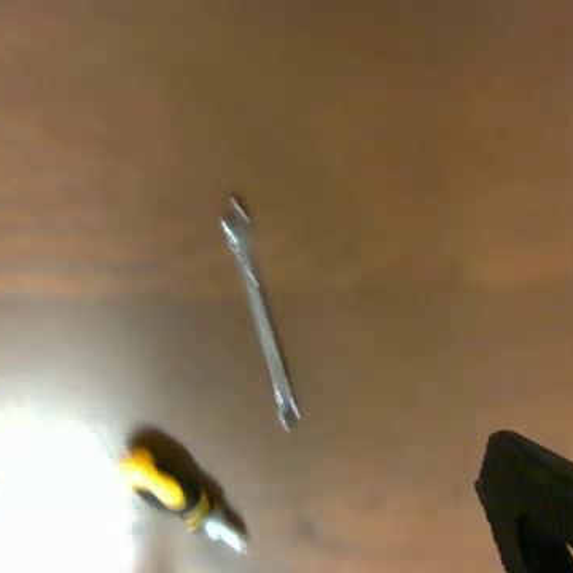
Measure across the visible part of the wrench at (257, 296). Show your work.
True span ≈ 17.5 cm
Edge pixels: (229, 202), (296, 424)
Span in pixels = √((296 − 229)² + (424 − 202)²) = 232 px
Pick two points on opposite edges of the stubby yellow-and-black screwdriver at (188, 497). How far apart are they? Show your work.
True span ≈ 2.8 cm
Edge pixels: (177, 514), (198, 482)
Span in pixels = √((198 − 177)² + (514 − 482)²) = 38 px
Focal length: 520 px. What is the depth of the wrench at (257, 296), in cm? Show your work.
Depth = focal length × true span / span in pixels = 520 × 17.5 / 232 = 39.2 cm
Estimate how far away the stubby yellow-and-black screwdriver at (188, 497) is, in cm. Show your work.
Depth = focal length × true span / span in pixels = 520 × 2.8 / 38 = 38.3 cm
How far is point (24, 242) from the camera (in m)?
0.358
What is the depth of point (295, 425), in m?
0.395
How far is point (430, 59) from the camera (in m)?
0.376
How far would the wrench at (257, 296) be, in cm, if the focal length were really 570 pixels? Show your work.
Depth = focal length × true span / span in pixels = 570 × 17.5 / 232 = 43.0 cm
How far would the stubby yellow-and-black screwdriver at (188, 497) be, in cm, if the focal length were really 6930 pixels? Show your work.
Depth = focal length × true span / span in pixels = 6930 × 2.8 / 38 = 510.6 cm
